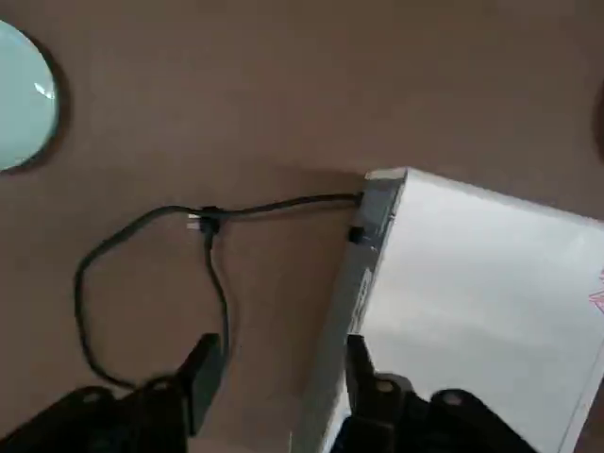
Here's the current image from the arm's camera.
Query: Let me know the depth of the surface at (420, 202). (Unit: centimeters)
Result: 26.9 centimeters
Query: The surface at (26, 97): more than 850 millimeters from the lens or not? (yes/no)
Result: no
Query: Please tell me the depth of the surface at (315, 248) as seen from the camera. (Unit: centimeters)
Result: 48.8 centimeters
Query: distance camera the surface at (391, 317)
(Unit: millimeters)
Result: 281 millimeters
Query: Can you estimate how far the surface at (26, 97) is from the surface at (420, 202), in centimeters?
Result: 49.6 centimeters
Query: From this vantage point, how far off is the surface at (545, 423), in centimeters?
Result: 29.2 centimeters
